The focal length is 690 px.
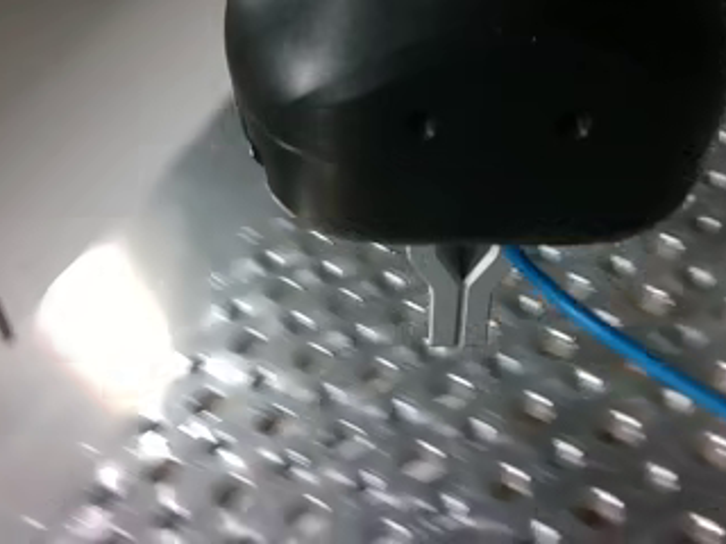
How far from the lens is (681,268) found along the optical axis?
0.18 meters

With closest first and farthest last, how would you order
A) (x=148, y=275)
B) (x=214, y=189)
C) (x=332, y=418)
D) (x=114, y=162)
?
(x=332, y=418) → (x=148, y=275) → (x=214, y=189) → (x=114, y=162)

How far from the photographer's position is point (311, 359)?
18.7 centimetres

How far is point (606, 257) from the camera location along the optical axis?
19.0 centimetres

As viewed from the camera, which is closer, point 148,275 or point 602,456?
point 602,456

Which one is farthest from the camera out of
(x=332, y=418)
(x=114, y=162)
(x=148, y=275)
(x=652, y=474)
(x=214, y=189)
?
(x=114, y=162)

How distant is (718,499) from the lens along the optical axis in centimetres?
13.9

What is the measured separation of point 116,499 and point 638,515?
120 millimetres

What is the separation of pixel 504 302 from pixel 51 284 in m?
0.15

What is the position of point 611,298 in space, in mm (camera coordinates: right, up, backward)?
(66, -7, -180)

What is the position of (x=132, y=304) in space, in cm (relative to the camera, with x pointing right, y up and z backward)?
(-7.0, -1.0, -21.5)

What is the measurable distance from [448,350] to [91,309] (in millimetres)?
112

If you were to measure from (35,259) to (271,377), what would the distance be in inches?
4.25

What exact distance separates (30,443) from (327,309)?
0.09 meters

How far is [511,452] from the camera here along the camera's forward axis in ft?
0.51

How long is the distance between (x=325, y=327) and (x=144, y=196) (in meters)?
0.10

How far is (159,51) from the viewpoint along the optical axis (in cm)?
32.7

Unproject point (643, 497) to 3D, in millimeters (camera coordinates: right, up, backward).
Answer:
(60, -48, -143)

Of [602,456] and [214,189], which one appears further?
[214,189]

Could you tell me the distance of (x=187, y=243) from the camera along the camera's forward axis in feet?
0.75

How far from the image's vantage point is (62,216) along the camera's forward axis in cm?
25.6

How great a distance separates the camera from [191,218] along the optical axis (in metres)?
0.24
